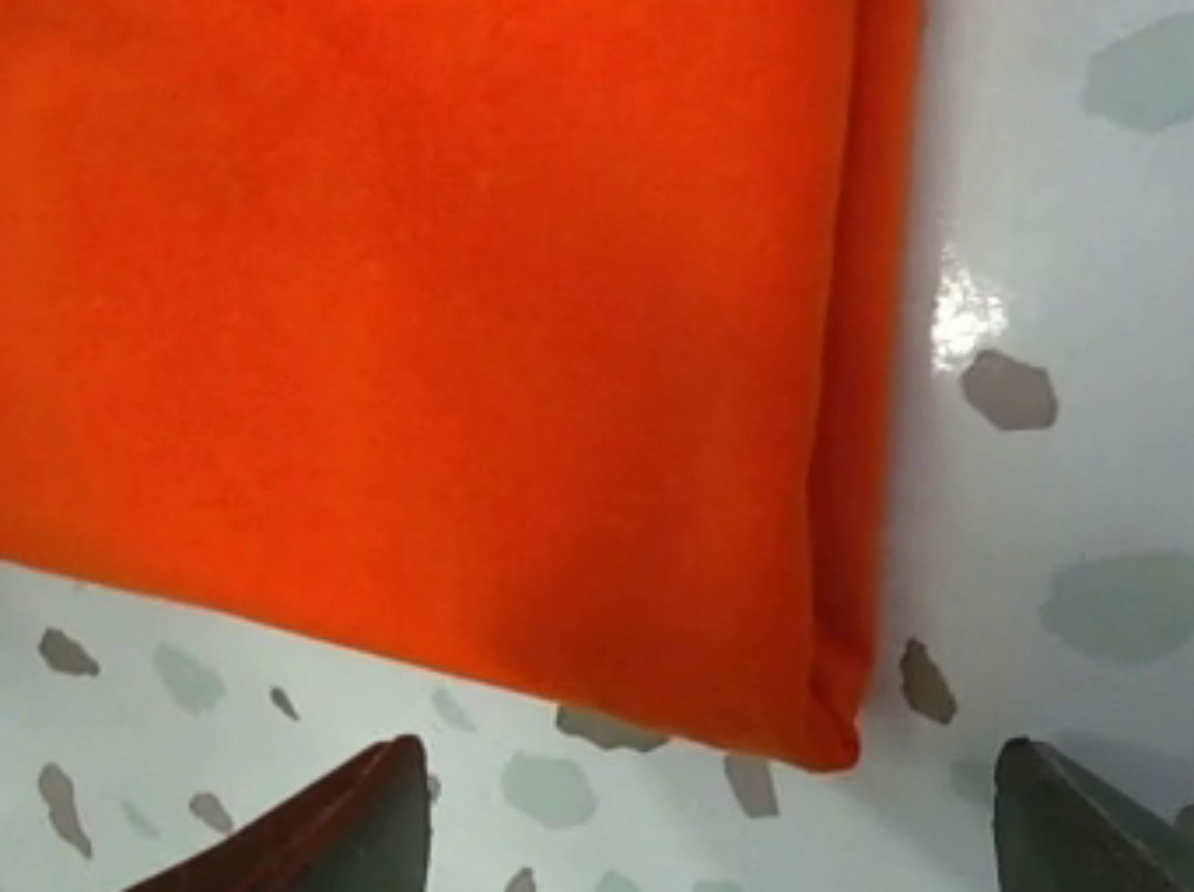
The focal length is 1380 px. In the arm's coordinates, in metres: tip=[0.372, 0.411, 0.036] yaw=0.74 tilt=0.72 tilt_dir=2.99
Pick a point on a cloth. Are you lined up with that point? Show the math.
Cloth: pixel (299, 187)
Where the gripper would land if lowered straight down: (744, 745)
Gap right in the picture ≈ -0.054 m
Gap up in the picture ≈ 0.060 m
Picture right, in the arm's axes = (cos(yaw), sin(yaw)) = (cos(0.74), sin(0.74)) = (0.738, 0.674)
Picture up, in the arm's axes = (-sin(yaw), cos(yaw)) = (-0.674, 0.738)
Move = gap right × picture right + gap up × picture up = -0.054 × (0.738, 0.674) + 0.060 × (-0.674, 0.738) = (-0.080, 0.008) m
New position = tip + move = (0.372, 0.411) + (-0.080, 0.008) = (0.292, 0.419) m
Distance to move = √((-0.080)² + 0.008²) = 0.080 m
Lined up (within 0.02 m)? 0.080 ≥ 0.02, so no
